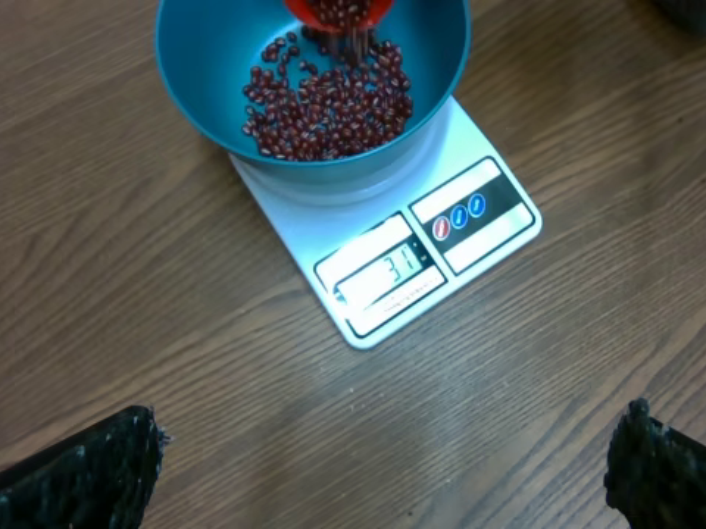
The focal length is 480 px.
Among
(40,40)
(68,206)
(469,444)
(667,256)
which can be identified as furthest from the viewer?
(40,40)

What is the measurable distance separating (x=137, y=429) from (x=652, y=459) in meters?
0.10

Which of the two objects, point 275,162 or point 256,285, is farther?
point 256,285

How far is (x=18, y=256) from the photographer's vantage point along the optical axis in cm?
34.7

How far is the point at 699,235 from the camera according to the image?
1.031 feet

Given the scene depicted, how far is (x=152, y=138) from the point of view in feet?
1.20

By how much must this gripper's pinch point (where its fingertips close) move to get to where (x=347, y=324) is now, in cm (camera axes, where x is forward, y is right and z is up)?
(20.6, -1.0, -0.3)

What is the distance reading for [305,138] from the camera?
0.998 ft

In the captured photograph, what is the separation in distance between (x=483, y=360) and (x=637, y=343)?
104 mm

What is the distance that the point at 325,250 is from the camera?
0.31 metres

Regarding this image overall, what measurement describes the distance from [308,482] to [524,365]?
0.15 metres

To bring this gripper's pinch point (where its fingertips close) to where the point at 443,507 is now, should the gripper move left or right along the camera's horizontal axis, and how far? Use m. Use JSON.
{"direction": "right", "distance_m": 0.048}

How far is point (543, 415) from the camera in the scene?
0.29 meters

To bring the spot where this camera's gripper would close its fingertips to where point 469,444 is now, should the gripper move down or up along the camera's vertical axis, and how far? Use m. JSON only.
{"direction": "down", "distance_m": 0.079}

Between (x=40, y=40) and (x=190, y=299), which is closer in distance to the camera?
(x=190, y=299)

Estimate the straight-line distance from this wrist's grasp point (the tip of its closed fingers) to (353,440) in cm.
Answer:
21.8

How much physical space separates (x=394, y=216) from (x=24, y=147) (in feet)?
0.92

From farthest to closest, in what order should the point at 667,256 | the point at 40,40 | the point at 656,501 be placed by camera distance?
the point at 40,40, the point at 667,256, the point at 656,501

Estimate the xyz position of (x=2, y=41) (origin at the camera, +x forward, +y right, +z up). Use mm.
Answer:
(399, -275, 176)

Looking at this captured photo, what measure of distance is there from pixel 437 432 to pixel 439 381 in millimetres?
32

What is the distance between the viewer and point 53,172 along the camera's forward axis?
36.3cm

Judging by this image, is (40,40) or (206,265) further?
(40,40)

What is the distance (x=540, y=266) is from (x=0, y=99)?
0.42 metres

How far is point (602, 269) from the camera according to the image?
12.34 inches

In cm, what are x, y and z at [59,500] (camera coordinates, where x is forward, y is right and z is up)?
(7.3, -4.3, -3.5)

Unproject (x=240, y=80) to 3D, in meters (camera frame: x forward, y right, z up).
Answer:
(0.319, -0.073, 0.121)

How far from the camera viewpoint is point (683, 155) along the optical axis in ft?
1.08
